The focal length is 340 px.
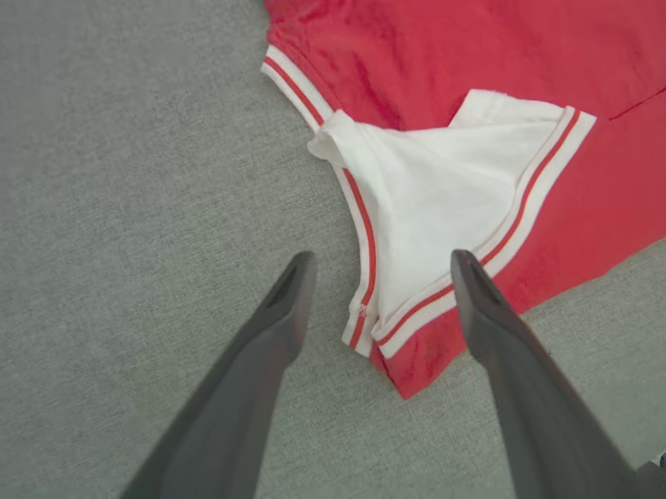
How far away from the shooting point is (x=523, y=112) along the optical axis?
0.16 m

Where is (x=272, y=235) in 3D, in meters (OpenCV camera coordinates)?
(-0.029, -0.007, 0.166)

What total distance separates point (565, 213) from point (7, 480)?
0.30 meters

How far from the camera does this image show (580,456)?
0.164 ft

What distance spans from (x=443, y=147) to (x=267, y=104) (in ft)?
0.29

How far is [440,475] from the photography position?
168mm

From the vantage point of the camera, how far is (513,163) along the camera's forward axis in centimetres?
15.7

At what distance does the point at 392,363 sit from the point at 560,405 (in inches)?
4.18

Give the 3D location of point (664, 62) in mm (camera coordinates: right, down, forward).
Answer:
(185, -105, 160)

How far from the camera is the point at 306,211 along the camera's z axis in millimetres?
166

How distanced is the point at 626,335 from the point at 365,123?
183mm

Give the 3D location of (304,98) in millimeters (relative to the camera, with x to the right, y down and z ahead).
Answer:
(-14, -74, 165)

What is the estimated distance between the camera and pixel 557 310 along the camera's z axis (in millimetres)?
169

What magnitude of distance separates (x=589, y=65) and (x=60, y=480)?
33.8 centimetres

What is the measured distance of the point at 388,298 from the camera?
158 millimetres

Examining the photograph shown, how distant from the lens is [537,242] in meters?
0.16

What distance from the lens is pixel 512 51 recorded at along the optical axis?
0.536ft

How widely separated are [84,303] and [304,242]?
105 millimetres
